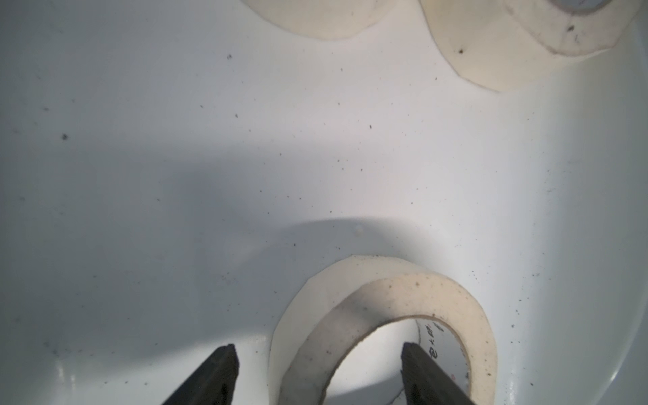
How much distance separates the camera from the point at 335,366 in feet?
0.256

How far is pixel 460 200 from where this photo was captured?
0.136 meters

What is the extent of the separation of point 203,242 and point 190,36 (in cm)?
8.2

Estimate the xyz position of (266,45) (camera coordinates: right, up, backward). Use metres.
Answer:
(-0.025, 0.070, -0.102)

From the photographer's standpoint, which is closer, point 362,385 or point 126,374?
point 126,374

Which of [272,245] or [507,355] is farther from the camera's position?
[507,355]

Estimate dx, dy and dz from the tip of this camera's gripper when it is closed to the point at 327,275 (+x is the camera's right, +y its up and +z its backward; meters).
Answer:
(0.003, 0.020, -0.018)

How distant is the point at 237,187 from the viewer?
10.5 centimetres

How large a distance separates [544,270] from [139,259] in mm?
246

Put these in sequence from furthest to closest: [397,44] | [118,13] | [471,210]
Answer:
[471,210], [397,44], [118,13]

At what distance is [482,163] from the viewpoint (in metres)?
0.137

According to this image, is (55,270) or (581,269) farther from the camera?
(581,269)

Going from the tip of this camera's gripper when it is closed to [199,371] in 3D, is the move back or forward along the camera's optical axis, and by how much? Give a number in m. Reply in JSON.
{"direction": "back", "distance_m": 0.019}

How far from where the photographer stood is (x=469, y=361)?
101 millimetres

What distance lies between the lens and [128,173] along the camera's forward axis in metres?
0.094

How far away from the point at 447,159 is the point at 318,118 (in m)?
0.079

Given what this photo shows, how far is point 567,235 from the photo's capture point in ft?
0.529

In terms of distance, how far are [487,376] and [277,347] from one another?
9.9 centimetres

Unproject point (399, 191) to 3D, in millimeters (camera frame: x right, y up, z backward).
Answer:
(44, 10, -126)

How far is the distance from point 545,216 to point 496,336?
0.084 metres

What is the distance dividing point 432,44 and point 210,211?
14.0cm

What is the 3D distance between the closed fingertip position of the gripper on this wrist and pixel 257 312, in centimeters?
3.7

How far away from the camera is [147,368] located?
0.341ft

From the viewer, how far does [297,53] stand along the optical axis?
10.5cm

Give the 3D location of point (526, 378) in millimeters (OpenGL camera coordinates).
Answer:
(151, -115, -166)

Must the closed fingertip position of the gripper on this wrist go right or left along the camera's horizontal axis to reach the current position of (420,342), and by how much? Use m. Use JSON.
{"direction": "right", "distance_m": 0.058}

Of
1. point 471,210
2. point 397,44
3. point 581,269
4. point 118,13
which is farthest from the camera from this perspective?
point 581,269
